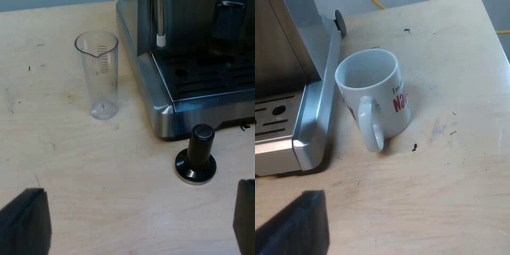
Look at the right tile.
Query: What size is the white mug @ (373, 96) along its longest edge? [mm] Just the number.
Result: 122
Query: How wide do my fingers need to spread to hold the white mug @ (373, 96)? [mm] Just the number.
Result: 76
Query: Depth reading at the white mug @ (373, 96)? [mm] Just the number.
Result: 392
